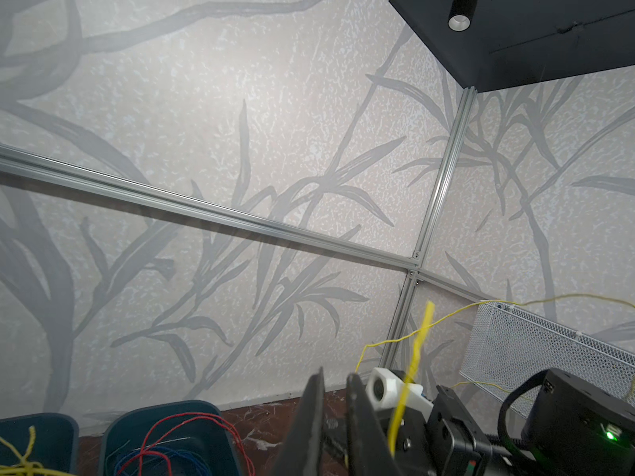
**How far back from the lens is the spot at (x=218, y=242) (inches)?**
About 21.8 inches.

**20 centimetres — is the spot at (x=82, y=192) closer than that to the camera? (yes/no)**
No.

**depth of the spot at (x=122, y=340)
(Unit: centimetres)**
Close to 50.3 centimetres.

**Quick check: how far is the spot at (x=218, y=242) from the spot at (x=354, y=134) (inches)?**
Best guess: 15.7 inches.

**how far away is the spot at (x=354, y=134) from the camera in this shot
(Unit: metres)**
The spot at (x=354, y=134) sits about 0.662 metres away.

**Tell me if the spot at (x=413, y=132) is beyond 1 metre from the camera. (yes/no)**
No.

